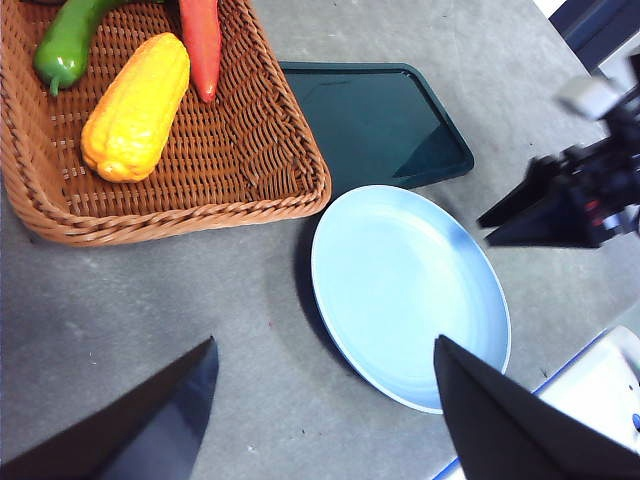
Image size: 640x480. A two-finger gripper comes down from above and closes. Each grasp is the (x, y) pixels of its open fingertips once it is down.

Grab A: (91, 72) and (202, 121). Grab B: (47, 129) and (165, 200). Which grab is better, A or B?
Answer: A

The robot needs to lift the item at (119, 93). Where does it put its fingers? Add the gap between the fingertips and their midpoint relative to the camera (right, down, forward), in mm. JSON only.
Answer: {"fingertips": [[93, 92], [186, 134]], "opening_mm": 66, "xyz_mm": [-133, -90, 326]}

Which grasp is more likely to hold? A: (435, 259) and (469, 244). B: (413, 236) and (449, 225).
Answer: A

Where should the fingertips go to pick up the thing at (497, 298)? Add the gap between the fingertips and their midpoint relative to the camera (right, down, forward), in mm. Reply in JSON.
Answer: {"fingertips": [[312, 345], [345, 321]], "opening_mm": 36, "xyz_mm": [2, 70, 342]}

